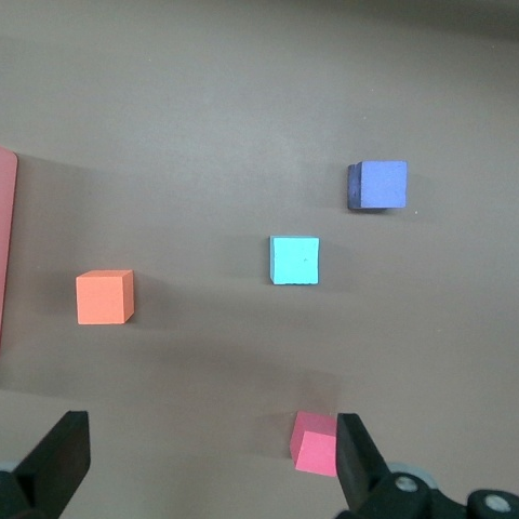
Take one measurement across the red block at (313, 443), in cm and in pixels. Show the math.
Physical size ≈ 7.9 cm
Edges: (313, 413), (313, 471)
Size in the image = 471 - 413 = 58 px
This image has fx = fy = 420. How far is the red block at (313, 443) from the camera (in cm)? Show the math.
Distance from the camera = focal length × physical size / size in the image = 420 × 7.9 / 58 = 57.2 cm
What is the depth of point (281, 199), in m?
0.588
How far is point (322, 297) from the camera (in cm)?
60.7
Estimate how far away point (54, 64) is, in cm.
55.8
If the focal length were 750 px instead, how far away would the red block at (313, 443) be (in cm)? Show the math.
Distance from the camera = focal length × physical size / size in the image = 750 × 7.9 / 58 = 102.2 cm
